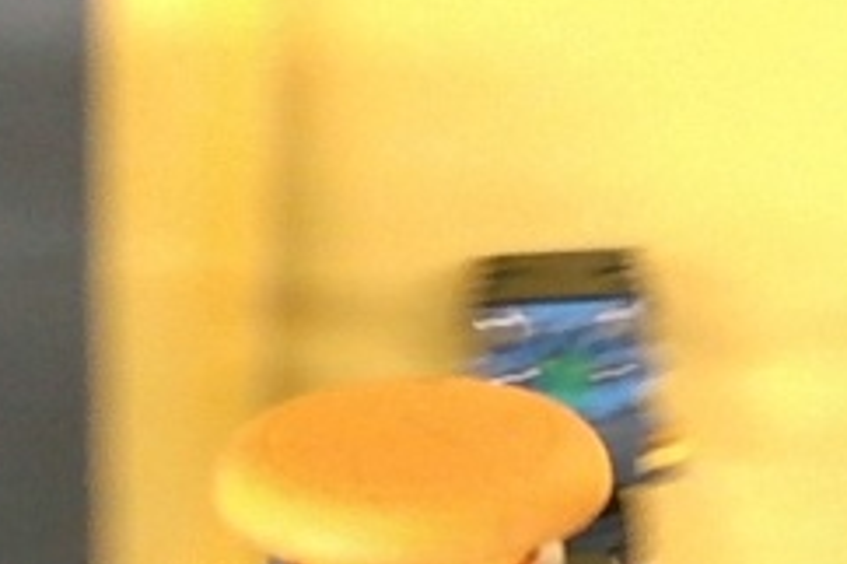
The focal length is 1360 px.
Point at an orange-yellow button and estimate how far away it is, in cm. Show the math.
Position in the image: (407, 492)
Edges: (218, 495), (607, 495)
Apparent size = 607 - 218 = 389 px
True size ≈ 3.8 cm
Distance = focal length × true size / apparent size = 1360 × 3.8 / 389 = 13.3 cm
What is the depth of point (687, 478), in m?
0.295
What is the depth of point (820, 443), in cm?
29.1
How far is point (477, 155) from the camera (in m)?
0.278
